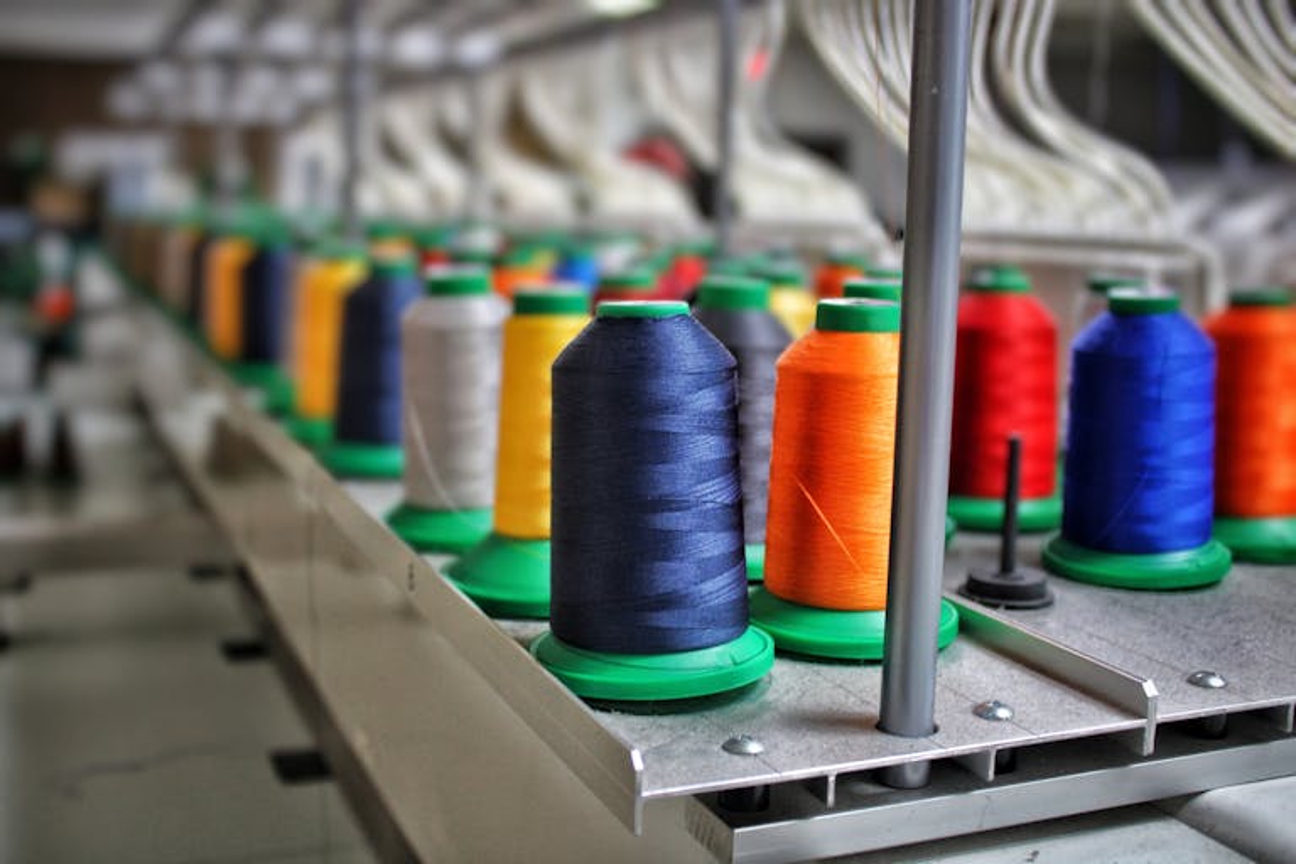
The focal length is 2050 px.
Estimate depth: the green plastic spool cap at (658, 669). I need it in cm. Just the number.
61.2
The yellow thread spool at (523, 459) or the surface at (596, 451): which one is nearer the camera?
surface at (596, 451)
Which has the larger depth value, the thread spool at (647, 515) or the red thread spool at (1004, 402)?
red thread spool
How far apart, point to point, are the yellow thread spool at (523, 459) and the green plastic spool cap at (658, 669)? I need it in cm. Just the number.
13.3
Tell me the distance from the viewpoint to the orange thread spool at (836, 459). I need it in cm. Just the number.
64.7
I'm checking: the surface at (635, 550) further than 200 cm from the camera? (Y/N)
N
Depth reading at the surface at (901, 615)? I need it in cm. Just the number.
58.0
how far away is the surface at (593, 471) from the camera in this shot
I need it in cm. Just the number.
61.9
